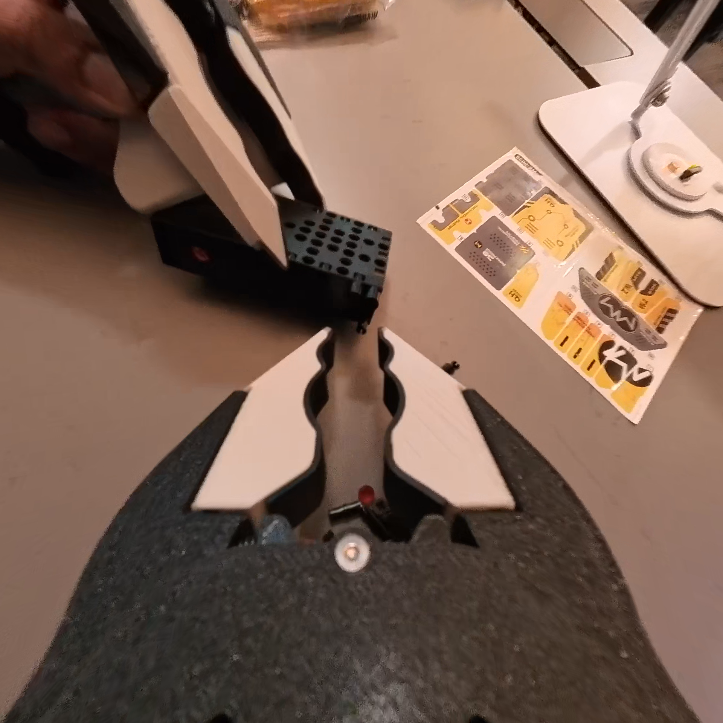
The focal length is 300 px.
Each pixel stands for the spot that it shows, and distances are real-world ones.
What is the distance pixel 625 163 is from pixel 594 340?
18.8 cm

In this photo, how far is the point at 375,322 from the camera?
0.18 meters

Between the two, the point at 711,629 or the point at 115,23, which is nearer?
the point at 115,23

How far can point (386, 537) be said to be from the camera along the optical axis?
0.14 metres

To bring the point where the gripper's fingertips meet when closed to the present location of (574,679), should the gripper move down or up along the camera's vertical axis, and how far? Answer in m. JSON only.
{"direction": "down", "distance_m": 0.056}

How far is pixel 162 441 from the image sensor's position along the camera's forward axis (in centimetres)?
14.1

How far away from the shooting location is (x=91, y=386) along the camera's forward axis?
14.2 cm

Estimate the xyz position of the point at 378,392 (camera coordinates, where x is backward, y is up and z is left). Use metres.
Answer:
(-0.167, -0.017, -0.009)

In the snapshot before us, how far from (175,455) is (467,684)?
0.232ft

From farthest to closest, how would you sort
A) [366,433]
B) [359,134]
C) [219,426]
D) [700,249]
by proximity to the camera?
[700,249] → [359,134] → [366,433] → [219,426]

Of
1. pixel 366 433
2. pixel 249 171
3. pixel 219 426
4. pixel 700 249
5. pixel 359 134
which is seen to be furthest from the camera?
pixel 700 249

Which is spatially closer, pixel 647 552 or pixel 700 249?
pixel 647 552

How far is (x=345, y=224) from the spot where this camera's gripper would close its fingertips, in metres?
0.06

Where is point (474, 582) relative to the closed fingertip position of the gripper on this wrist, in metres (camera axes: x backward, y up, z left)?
(0.104, -0.050, -0.018)

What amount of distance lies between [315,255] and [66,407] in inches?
5.24

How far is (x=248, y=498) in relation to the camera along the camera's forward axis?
2.54 inches

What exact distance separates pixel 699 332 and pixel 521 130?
214mm

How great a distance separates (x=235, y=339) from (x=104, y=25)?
113 millimetres

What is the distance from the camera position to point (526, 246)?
8.72 inches

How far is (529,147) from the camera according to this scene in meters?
0.26

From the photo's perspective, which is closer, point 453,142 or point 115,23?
point 115,23

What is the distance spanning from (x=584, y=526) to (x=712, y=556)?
0.21m

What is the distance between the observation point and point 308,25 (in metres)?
0.25

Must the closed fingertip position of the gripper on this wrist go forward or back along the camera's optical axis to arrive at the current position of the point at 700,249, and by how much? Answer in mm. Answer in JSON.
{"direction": "forward", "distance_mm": 97}

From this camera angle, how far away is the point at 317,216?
162mm

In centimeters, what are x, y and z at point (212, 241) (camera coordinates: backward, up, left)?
(-13.4, 5.3, 6.6)

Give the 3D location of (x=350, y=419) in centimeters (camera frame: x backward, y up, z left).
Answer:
(-16.0, -3.1, 0.6)
